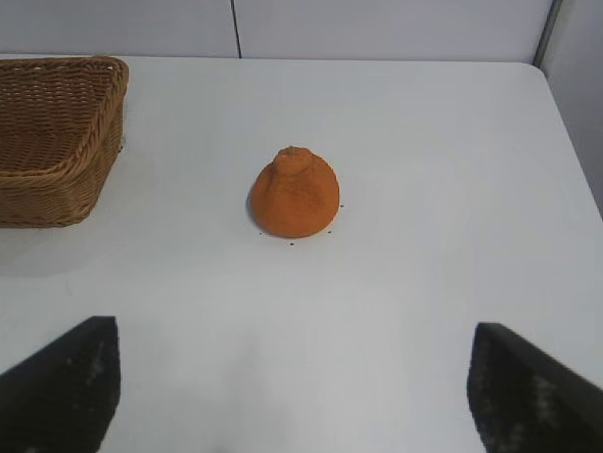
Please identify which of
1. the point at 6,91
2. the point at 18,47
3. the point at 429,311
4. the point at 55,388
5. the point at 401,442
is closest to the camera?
the point at 55,388

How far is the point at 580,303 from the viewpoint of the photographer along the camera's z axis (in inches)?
17.02

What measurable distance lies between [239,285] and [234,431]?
0.124 m

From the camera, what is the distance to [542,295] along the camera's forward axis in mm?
438

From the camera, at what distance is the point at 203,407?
0.376m

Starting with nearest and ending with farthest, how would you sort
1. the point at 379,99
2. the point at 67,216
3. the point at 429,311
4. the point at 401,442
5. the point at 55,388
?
the point at 55,388 → the point at 401,442 → the point at 429,311 → the point at 67,216 → the point at 379,99

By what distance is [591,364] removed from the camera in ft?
1.293

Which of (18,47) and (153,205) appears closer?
(153,205)

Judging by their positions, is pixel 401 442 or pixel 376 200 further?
pixel 376 200

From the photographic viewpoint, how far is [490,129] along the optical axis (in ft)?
1.950

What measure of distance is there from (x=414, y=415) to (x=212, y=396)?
144 mm

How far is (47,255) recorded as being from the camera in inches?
18.83

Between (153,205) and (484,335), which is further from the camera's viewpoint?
(153,205)

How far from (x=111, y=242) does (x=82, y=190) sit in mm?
54

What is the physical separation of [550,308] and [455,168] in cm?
17.9

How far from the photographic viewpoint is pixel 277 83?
2.198 feet

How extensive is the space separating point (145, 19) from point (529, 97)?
495 millimetres

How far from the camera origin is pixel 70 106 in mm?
571

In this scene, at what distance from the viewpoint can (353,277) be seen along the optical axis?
453 millimetres

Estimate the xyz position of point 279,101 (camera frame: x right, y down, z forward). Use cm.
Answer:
(-2.7, -15.3, 64.2)

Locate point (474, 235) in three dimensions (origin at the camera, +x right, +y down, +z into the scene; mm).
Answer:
(159, 8, 484)

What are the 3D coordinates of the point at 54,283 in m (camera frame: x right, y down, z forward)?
(-0.214, 0.050, 0.456)

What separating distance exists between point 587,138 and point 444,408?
48.0cm
